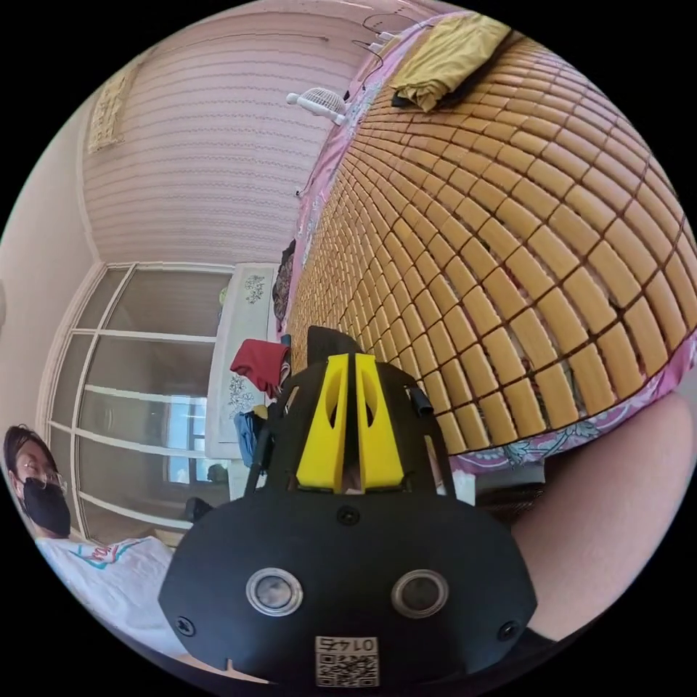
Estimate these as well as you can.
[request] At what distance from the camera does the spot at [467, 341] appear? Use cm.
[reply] approximately 14.3 cm
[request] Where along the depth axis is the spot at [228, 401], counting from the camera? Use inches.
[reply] approximately 49.9 in
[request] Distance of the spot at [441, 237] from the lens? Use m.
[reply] approximately 0.165 m
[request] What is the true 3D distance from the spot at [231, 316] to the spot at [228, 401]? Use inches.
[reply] approximately 28.6 in
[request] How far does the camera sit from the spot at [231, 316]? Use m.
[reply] approximately 1.551 m
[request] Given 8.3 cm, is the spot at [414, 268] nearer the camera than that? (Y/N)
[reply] N
